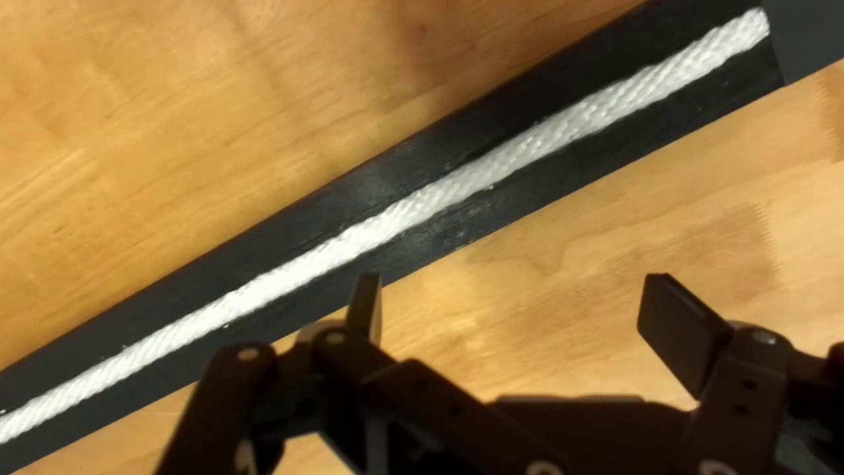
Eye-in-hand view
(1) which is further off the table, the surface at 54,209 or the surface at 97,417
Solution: The surface at 97,417 is higher.
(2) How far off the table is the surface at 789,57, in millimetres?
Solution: Its height is 52mm.
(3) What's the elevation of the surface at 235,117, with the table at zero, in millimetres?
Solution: Its height is 0mm.
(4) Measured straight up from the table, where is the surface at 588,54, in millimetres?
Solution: Its height is 51mm.
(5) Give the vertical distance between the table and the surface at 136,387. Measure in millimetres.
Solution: Its height is 57mm.
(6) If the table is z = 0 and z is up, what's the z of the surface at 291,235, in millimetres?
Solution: Its height is 55mm.
